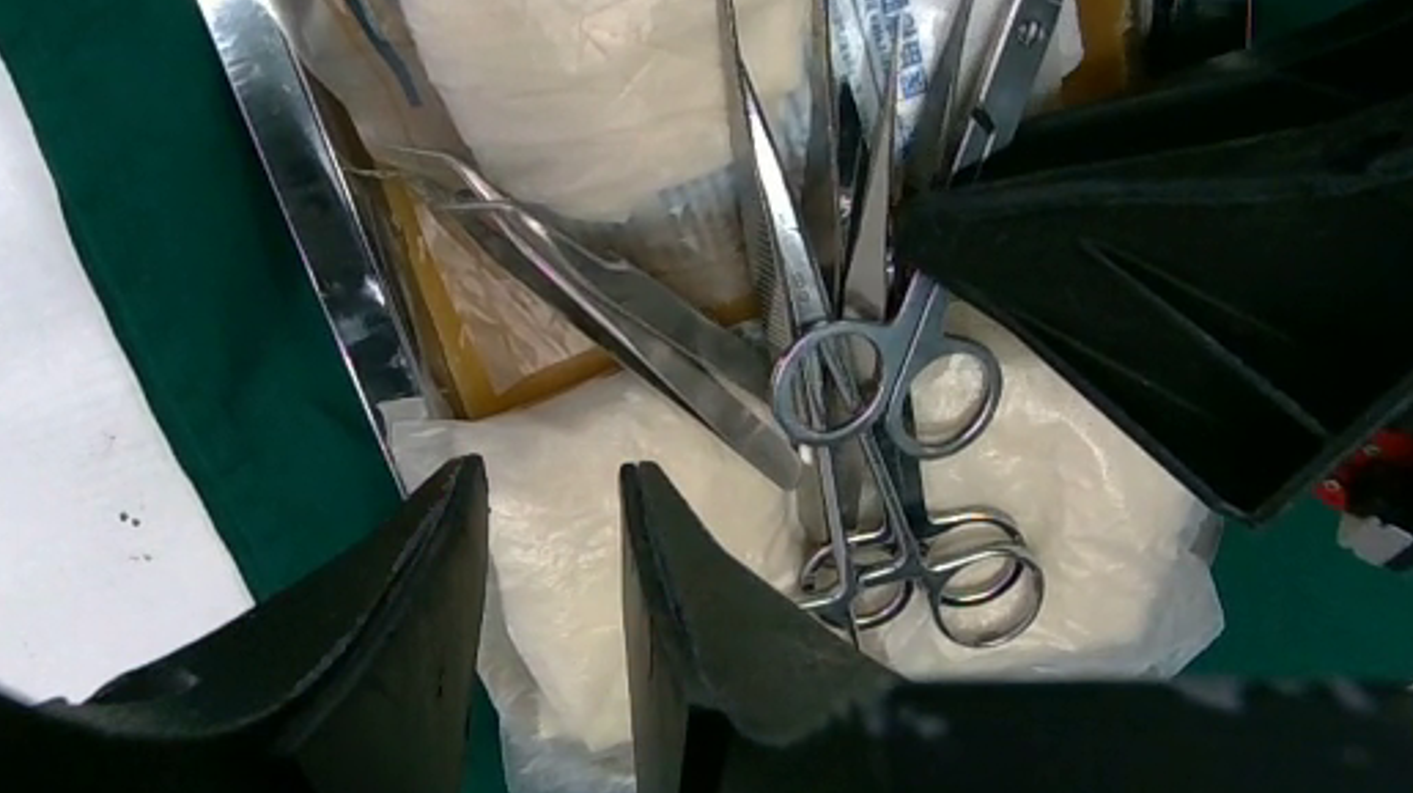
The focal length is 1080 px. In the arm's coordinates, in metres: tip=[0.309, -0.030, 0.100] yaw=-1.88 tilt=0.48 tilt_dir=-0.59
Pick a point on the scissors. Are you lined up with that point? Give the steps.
Scissors: pixel (947, 146)
Where the gripper would land: (518, 295)
Offset right in the picture ≈ 0.083 m
Offset up in the picture ≈ 0.030 m
Picture right, in the arm's axes = (cos(yaw), sin(yaw)) = (cos(-1.88), sin(-1.88)) = (-0.304, -0.953)
Picture up, in the arm's axes = (-sin(yaw), cos(yaw)) = (0.953, -0.304)
Move = offset right × picture right + offset up × picture up = 0.083 × (-0.304, -0.953) + 0.030 × (0.953, -0.304) = (0.003, -0.088) m
New position = tip + move = (0.309, -0.030) + (0.003, -0.088) = (0.312, -0.118) m
Distance to move = √(0.003² + (-0.088)²) = 0.088 m
Lined up (within 0.02 m)? 0.088 ≥ 0.02, so no
